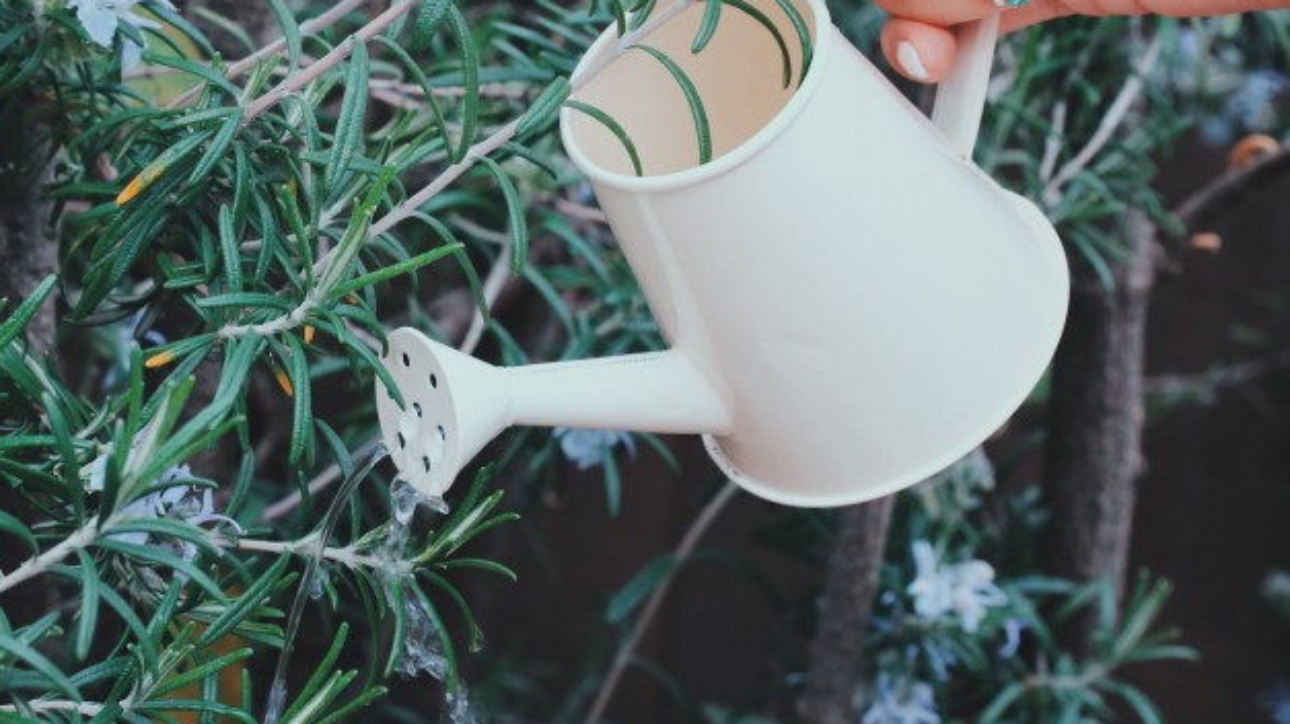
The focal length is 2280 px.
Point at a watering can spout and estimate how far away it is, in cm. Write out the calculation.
Location: (525, 395)
Endpoints: (377, 412), (714, 391)
Size in pixels = sqrt((714 - 377)**2 + (412 - 391)**2) = 338 px
Physical size ~ 5.5 cm
Distance from the camera = focal length * physical size / size in pixels = 2280 * 5.5 / 338 = 37.1 cm
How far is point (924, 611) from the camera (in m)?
0.546
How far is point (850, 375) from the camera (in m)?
0.375
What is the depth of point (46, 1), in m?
0.408
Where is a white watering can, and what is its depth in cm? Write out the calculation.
Location: (778, 270)
Endpoints: (377, 400), (1025, 202)
Size in pixels = sqrt((1025 - 377)**2 + (400 - 202)**2) = 678 px
Physical size ~ 11.2 cm
Distance from the camera = focal length * physical size / size in pixels = 2280 * 11.2 / 678 = 37.7 cm
